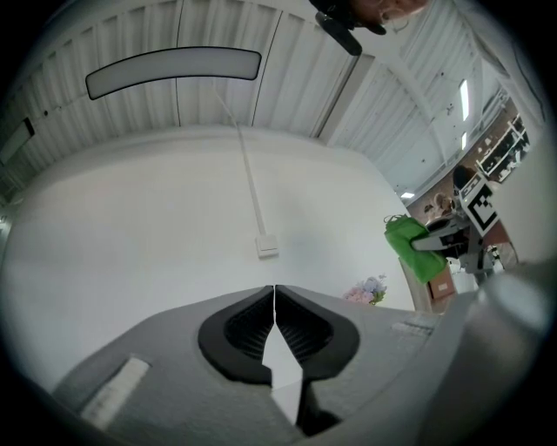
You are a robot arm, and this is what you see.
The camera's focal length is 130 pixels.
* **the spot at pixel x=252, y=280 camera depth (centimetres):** 49.4
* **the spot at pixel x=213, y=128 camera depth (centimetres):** 104.7
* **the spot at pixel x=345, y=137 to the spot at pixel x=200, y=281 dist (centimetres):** 220.4
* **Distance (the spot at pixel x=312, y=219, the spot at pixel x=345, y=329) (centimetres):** 72.5
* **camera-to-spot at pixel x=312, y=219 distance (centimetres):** 74.8
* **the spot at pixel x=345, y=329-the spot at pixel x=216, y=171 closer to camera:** spot at pixel x=345, y=329
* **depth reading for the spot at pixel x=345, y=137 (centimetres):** 155.9
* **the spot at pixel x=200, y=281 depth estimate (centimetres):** 43.2
